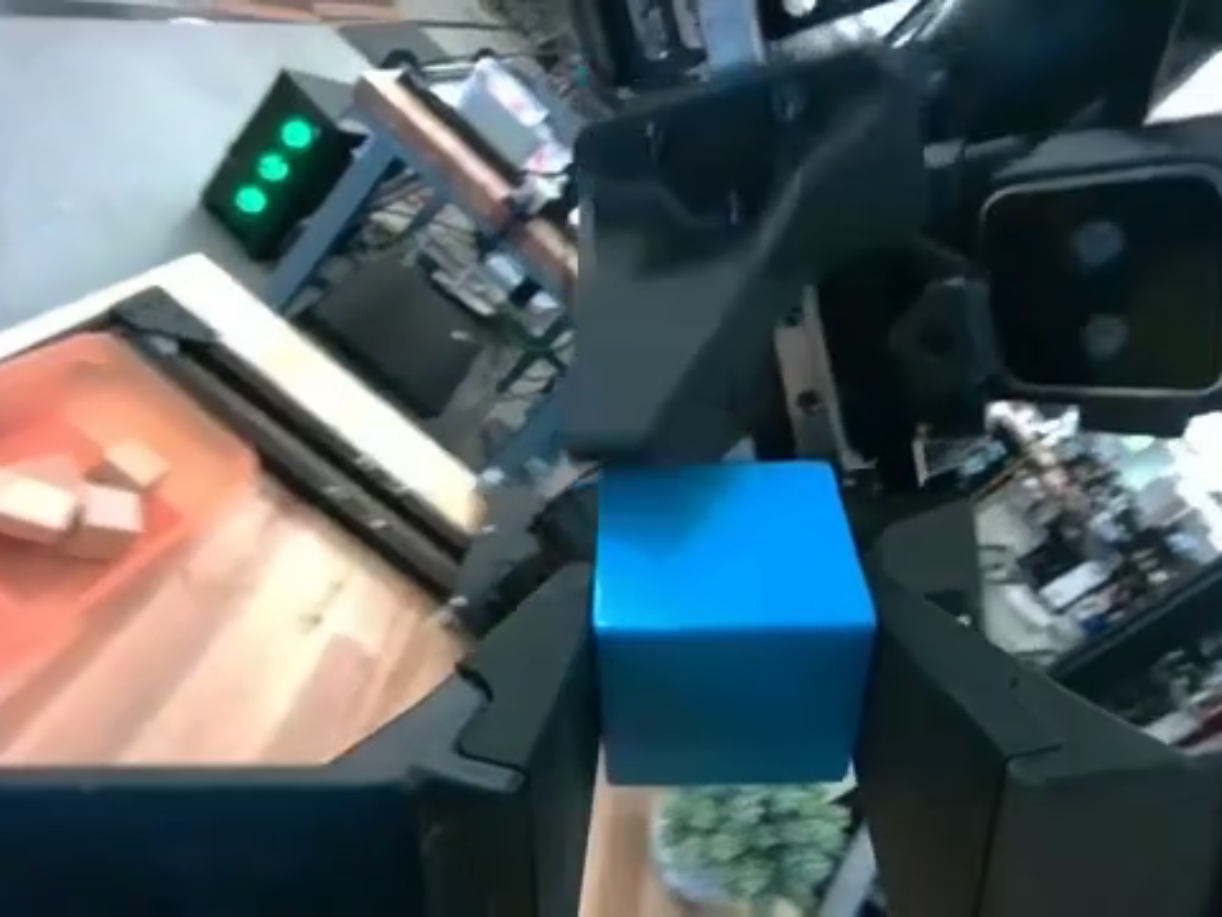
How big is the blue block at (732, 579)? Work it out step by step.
Real span ≈ 3.9 cm
Opposite edges: (729, 464), (739, 782)
Apparent span = √((739 − 729)² + (782 − 464)²) = 318 px
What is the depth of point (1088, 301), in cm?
16.6
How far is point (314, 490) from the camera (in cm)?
62.9
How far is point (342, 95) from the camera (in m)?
2.37
